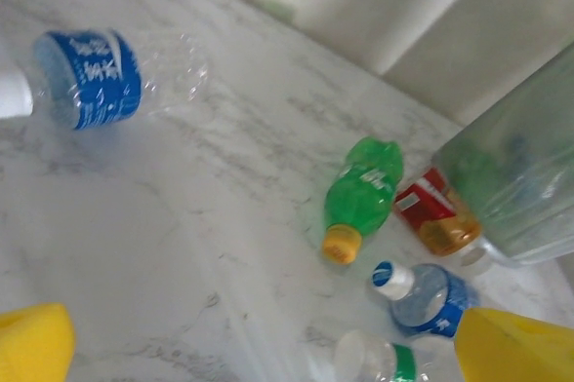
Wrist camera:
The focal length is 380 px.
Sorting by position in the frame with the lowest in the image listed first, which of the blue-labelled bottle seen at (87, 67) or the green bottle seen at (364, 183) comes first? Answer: the green bottle
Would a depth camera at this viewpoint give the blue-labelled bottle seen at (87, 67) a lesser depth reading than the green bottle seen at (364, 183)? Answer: yes
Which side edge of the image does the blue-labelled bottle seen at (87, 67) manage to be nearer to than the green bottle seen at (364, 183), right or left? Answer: left
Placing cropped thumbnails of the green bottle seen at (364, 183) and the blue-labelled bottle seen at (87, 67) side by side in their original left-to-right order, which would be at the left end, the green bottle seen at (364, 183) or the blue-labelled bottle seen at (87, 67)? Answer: the blue-labelled bottle
